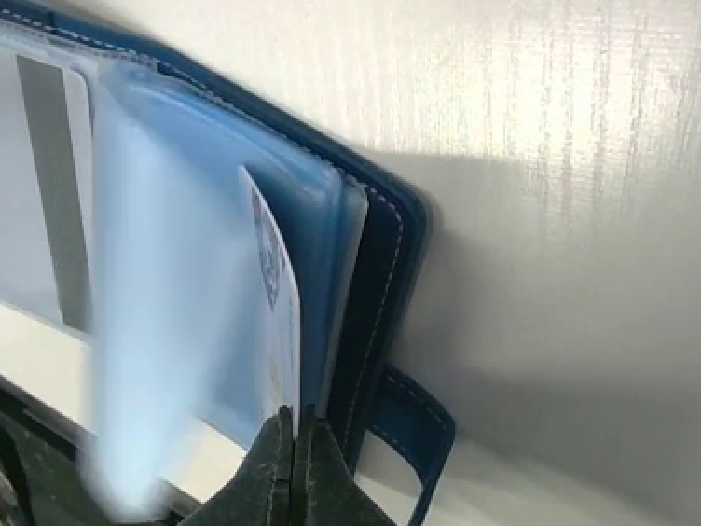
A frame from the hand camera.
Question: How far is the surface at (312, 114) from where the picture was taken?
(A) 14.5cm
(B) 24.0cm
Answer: A

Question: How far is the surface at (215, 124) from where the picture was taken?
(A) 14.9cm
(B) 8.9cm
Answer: A

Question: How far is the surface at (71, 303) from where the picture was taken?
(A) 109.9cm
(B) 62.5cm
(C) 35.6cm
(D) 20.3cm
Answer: D

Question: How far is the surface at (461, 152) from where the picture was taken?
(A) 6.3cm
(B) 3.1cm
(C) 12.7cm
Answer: C

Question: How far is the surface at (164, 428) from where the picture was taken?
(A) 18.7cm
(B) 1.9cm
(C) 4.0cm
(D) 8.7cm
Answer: A

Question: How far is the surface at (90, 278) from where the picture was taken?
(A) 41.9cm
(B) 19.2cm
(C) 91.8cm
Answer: B

